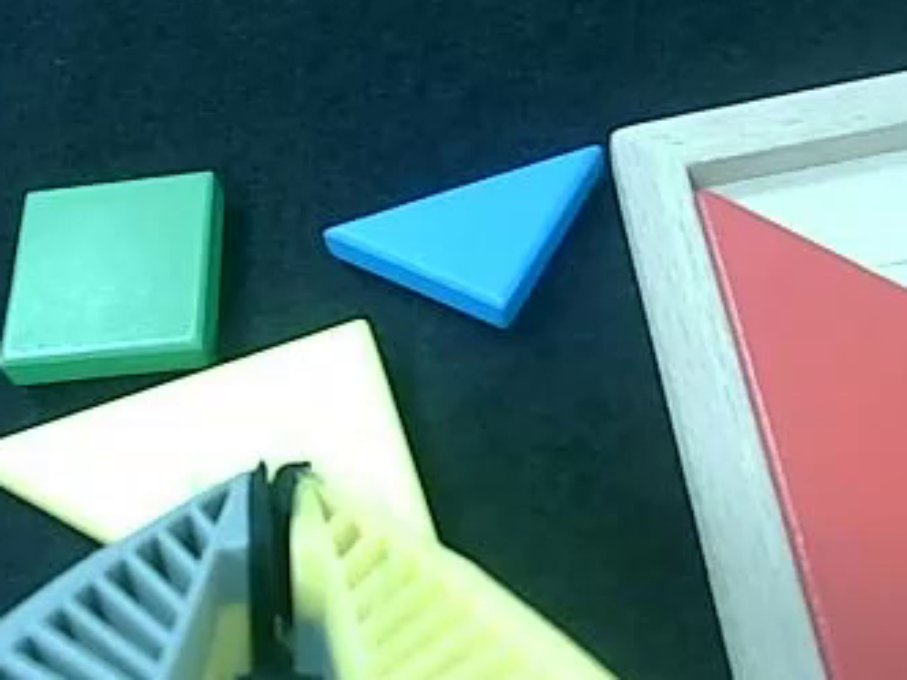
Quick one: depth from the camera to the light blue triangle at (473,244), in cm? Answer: Approximately 19.4 cm.
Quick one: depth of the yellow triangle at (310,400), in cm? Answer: Approximately 18.4 cm.
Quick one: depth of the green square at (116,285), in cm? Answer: Approximately 20.1 cm.
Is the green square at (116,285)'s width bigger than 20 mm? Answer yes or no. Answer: Yes.
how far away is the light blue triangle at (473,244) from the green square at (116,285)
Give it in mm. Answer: Approximately 58 mm.
